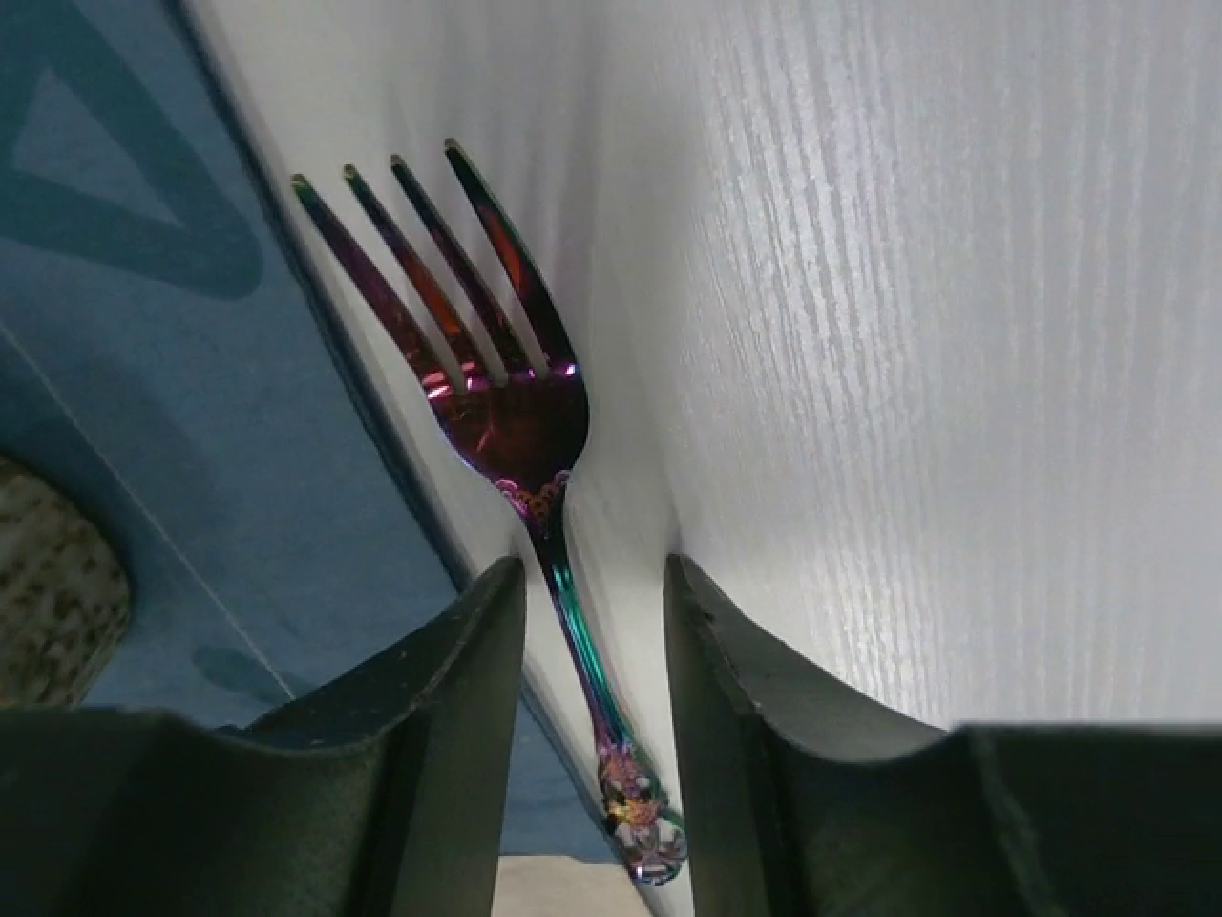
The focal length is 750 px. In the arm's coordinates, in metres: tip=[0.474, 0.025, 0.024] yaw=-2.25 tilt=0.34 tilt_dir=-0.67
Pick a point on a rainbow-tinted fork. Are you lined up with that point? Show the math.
Rainbow-tinted fork: pixel (520, 425)
Spot straight below the gripper: (592, 566)
Error right in the image ~ -0.013 m
Error up in the image ~ 0.033 m
Image right, in the arm's axes = (cos(yaw), sin(yaw)) = (cos(-2.25), sin(-2.25)) = (-0.628, -0.778)
Image up, in the arm's axes = (-sin(yaw), cos(yaw)) = (0.778, -0.628)
Move = error right * image right + error up * image up = -0.013 * (-0.628, -0.778) + 0.033 * (0.778, -0.628) = (0.034, -0.011) m
Target = tip + move = (0.474, 0.025) + (0.034, -0.011) = (0.508, 0.014) m
Distance to move = sqrt(0.034**2 + (-0.011)**2) = 0.036 m
Lined up (within 0.02 m)? 0.036 >= 0.02, so no
